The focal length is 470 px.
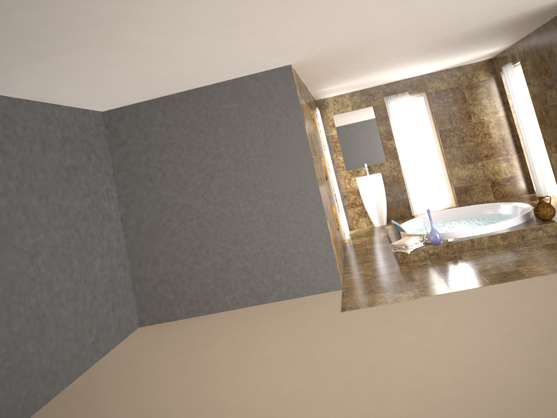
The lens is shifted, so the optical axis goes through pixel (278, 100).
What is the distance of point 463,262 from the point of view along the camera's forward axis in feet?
16.4

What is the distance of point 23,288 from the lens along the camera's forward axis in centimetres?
372

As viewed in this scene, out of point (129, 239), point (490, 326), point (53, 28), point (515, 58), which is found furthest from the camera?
point (515, 58)

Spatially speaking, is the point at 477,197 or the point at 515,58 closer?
the point at 515,58

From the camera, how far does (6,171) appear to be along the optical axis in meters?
3.84

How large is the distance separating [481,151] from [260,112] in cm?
511

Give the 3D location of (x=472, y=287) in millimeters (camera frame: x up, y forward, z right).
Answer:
(-1651, 4158, 1720)

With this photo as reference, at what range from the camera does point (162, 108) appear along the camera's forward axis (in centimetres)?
552

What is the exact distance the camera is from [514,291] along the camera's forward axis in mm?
3853

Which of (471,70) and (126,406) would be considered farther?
(471,70)

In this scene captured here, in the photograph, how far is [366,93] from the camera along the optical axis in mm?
8959

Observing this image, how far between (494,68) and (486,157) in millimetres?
1636

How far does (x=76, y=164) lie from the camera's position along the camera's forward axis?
485cm

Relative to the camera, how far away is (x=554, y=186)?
801cm

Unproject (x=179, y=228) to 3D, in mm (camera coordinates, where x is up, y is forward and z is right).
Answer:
(-1445, 5331, -1126)

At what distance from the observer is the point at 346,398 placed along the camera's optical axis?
2.76 meters

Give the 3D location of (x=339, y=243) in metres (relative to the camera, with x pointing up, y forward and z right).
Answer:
(-1.85, 6.12, 0.79)

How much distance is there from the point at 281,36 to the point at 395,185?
5.48m

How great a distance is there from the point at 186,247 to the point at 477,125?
5.85 m

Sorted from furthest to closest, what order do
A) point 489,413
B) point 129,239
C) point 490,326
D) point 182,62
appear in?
point 129,239 > point 182,62 > point 490,326 > point 489,413

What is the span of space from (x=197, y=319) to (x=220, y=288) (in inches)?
15.6

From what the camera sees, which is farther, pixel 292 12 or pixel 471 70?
pixel 471 70

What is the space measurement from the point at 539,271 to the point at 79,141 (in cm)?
464
